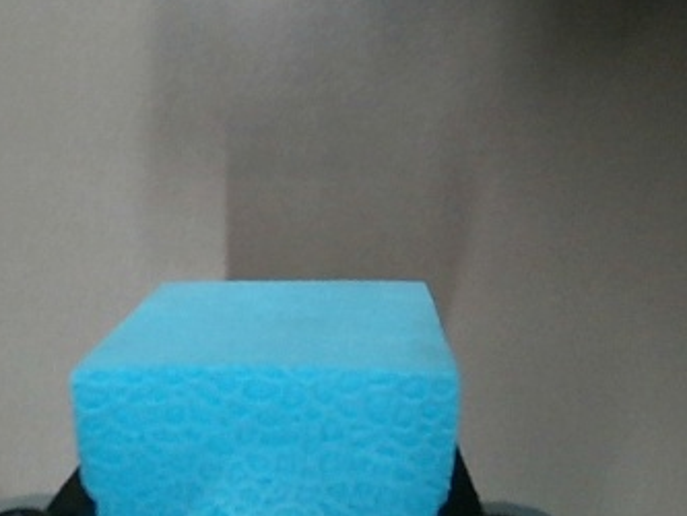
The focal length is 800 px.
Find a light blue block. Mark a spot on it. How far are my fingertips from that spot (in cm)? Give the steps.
Where the fingertips would meet: at (280, 484), depth ≈ 16.4 cm
Light blue block: at (267, 426), depth ≈ 12.0 cm
Forward = object depth - fingertip depth = 12.0 - 16.4 = -4.4 cm
Right of the fingertips ≈ 0.1 cm
Down from the fingertips ≈ -2.6 cm
Total distance = √(forward² + right² + down²) = √((-4.4)² + 0.1² + (-2.6)²) = 5.1 cm
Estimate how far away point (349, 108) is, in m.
0.220
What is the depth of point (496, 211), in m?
0.222
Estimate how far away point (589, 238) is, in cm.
22.3
